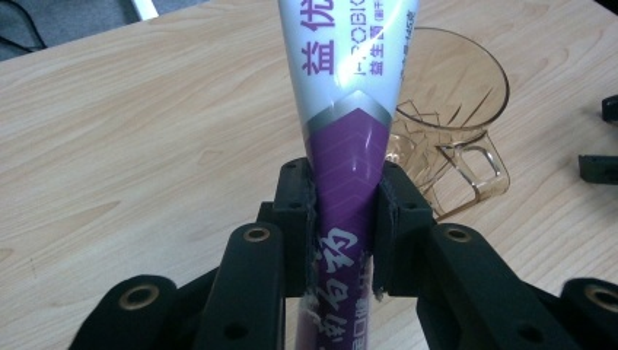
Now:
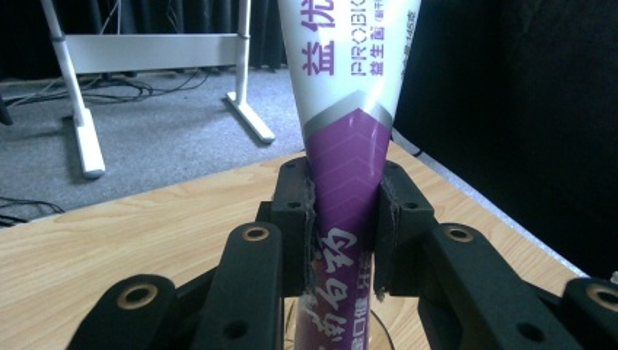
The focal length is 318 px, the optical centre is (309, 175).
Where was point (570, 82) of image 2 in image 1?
out of view
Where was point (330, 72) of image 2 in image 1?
moved
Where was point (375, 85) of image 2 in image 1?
moved
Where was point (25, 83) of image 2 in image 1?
out of view
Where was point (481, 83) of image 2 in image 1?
out of view
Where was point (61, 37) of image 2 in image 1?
out of view
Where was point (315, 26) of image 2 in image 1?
moved
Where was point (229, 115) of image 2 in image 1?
out of view
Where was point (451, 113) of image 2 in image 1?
out of view
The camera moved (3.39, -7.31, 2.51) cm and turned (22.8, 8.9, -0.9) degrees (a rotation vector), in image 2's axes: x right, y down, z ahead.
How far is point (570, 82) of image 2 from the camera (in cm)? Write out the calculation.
In image 1: out of view, so can't triangulate
Estimated depth ≈ 91.4 cm
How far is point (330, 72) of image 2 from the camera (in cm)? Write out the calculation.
In image 1: it moved, so can't triangulate
Estimated depth ≈ 7.7 cm
